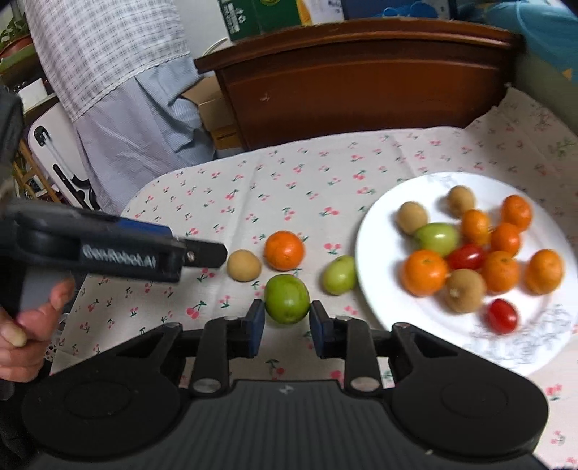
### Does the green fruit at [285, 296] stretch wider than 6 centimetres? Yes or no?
No

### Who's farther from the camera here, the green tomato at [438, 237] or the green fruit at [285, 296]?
The green tomato

